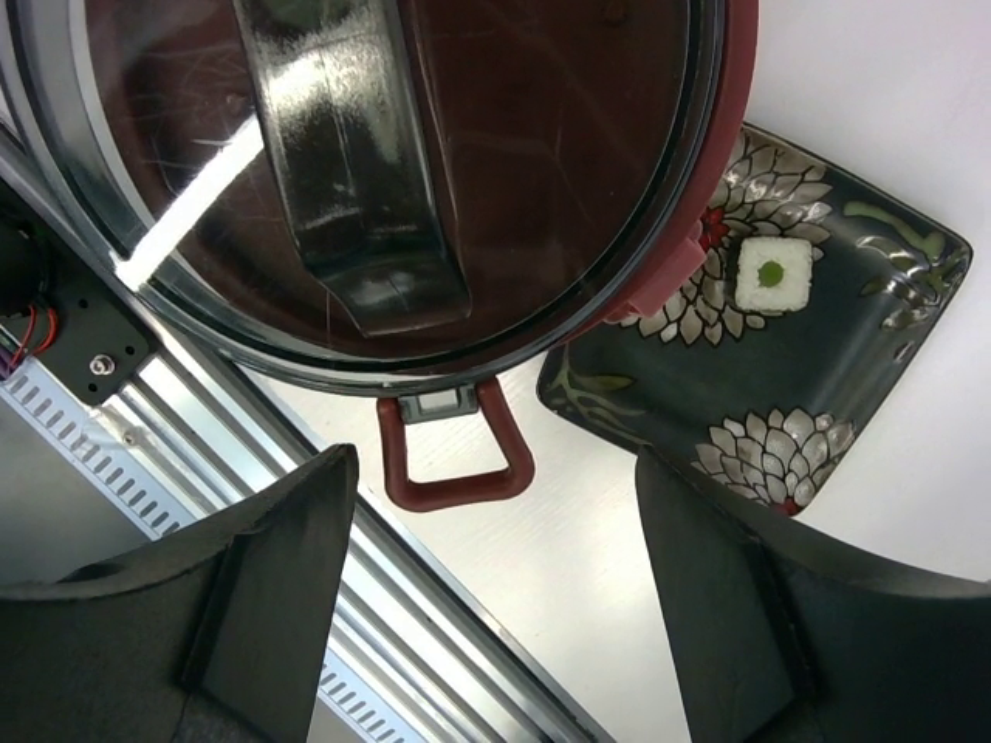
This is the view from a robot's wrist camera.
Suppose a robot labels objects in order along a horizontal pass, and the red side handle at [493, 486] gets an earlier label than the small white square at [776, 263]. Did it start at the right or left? left
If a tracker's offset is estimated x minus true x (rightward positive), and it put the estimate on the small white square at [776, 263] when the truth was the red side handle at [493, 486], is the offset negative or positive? positive
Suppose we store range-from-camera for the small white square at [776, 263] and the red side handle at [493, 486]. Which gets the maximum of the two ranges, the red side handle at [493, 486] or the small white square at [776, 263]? the small white square
